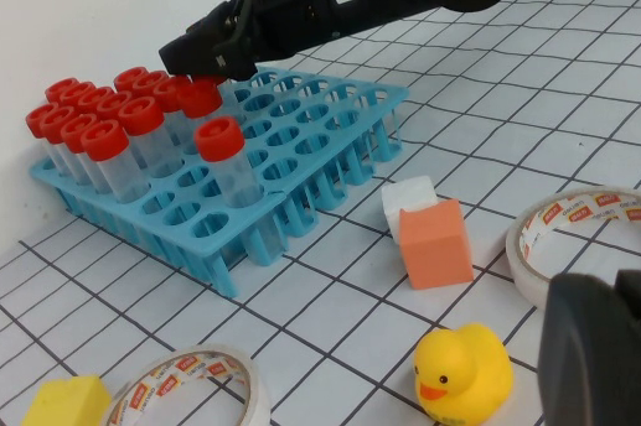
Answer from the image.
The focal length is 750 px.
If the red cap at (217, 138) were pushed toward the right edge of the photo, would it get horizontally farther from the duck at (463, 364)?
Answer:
no
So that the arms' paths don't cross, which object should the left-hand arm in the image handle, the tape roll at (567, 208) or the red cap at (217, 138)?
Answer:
the red cap
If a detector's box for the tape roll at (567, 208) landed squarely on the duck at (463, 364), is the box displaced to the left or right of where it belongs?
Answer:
left
